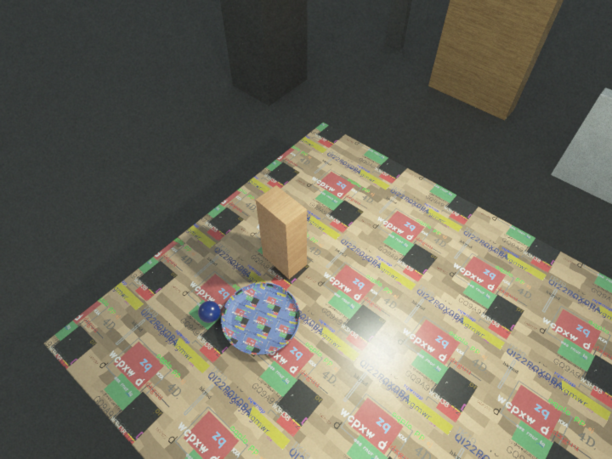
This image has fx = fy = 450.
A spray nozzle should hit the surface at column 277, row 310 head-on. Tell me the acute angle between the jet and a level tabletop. 90°
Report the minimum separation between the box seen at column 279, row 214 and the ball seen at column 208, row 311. 8 inches
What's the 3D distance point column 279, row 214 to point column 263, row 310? 11 inches
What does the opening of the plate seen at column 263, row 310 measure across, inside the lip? 8 inches
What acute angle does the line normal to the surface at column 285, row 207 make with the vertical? 0°
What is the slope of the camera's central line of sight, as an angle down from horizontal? 53°
